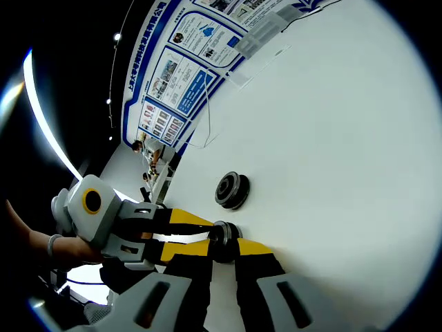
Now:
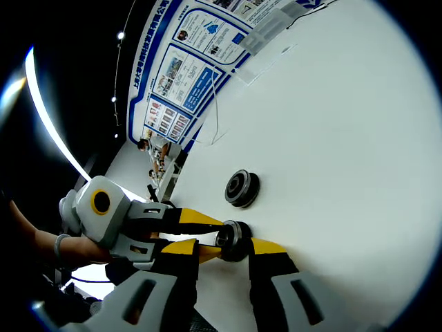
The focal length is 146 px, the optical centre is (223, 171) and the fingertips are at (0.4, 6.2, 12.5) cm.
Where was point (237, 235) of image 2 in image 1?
[227, 236]
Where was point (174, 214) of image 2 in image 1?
[164, 214]
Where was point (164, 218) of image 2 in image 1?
[155, 219]
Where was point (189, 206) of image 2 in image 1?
[180, 207]
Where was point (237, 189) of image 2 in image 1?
[226, 190]
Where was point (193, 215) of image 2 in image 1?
[184, 215]
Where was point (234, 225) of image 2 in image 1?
[224, 225]
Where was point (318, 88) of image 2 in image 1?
[309, 89]
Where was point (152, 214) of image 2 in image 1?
[143, 214]
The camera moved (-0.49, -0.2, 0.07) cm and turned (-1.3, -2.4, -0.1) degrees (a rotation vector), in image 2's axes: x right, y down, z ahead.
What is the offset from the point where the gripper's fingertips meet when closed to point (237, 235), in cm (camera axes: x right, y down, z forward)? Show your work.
Match in image 1: (227, 236)
Lens distortion: small
Without the rotation = (227, 236) rotated by (1.3, 2.4, 0.1) degrees = (233, 232)
Disparity in x = 233 - 237 = -4 px, too small to triangulate
Estimated depth ~ 12.1 cm
Right of the camera ~ 1.3 cm
Down from the camera ~ 5.7 cm
From the fingertips = (right, down, depth) - fingertips = (1.3, 5.7, 12.1) - (0.4, 6.2, 12.5) = (0.9, -0.5, -0.4) cm
If I closed now, would that point be between the fingertips? yes
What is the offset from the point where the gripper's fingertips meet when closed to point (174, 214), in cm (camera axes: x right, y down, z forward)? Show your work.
Match in image 1: (164, 214)
Lens distortion: small
Without the rotation = (164, 214) rotated by (1.3, 2.4, 0.1) degrees = (171, 210)
Disparity in y = 210 - 214 = -4 px, too small to triangulate
Estimated depth ~ 15.0 cm
Right of the camera ~ -5.4 cm
Down from the camera ~ 4.7 cm
From the fingertips = (right, down, depth) - fingertips = (-5.4, 4.7, 15.0) - (0.4, 6.2, 12.5) = (-5.8, -1.5, 2.5) cm
If I closed now, would that point be between the fingertips? no
